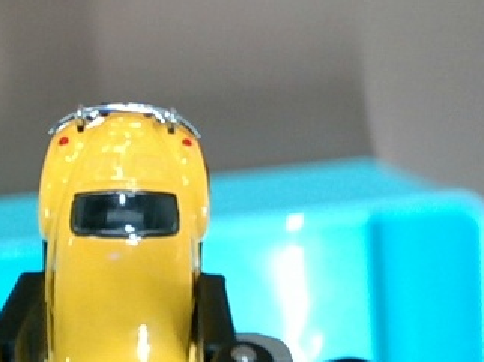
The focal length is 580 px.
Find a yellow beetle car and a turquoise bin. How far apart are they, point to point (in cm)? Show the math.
Yellow beetle car: pixel (124, 185), depth ≈ 14.5 cm
Turquoise bin: pixel (350, 259), depth ≈ 35.1 cm
Difference across the image ≈ 14.5 cm
Depth difference = 35.1 - 14.5 = 20.6 cm
Distance = √(difference across the image² + depth difference²) = √(14.5² + 20.6²) = 25.2 cm
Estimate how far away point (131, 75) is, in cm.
33.1
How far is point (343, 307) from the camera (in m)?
0.356
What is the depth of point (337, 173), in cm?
33.2
